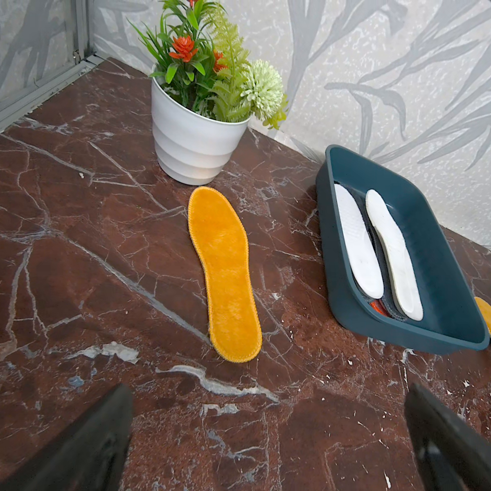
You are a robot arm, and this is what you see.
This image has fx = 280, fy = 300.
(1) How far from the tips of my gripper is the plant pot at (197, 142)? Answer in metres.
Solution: roughly 0.307 metres
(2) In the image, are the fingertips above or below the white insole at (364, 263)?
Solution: The fingertips appear below the white insole at (364, 263) in the image.
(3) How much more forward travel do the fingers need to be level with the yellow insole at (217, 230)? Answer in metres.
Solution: 0.277 metres or so.
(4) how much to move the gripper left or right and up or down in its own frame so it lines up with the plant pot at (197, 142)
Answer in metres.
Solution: The in-plane displacement from the gripper axis to the plant pot at (197, 142) amounts to 0.090 metres to the left and 0.040 metres up.
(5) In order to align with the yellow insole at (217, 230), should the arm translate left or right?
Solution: My answer: left.
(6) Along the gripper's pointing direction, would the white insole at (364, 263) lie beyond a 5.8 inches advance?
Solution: Yes.
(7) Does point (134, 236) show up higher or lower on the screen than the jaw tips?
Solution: In the shot, point (134, 236) appears higher than the jaw tips.
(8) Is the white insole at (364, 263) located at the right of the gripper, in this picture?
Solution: Yes.
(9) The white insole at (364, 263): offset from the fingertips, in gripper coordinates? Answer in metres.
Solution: The hand-frame displacement from the fingertips to the white insole at (364, 263) is 0.133 metres to the right, 0.113 metres down and 0.277 metres forward.
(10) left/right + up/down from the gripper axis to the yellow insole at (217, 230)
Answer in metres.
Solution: Go 0.073 metres to the left and 0.065 metres down.
